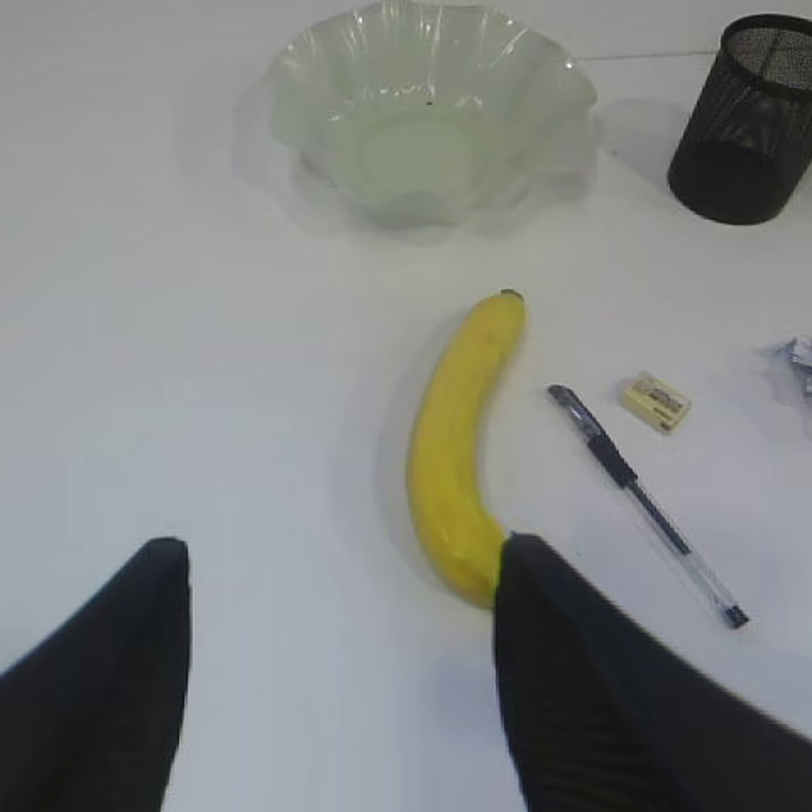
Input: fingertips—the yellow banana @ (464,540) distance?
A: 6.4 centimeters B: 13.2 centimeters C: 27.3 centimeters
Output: C
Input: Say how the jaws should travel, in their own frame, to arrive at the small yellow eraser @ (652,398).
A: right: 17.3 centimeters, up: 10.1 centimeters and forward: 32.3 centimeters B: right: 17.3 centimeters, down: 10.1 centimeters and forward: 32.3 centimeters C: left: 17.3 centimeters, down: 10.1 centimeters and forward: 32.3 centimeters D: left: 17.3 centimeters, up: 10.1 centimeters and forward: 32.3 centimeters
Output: B
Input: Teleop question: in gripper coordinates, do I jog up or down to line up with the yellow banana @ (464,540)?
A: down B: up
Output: A
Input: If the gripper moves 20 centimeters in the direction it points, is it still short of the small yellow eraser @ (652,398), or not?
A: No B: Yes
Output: B
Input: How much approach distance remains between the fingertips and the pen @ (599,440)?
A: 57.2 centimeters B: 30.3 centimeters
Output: B
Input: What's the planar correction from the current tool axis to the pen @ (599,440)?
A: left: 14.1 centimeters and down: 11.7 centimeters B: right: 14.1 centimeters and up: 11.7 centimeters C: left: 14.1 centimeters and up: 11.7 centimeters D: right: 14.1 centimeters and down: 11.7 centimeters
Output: D
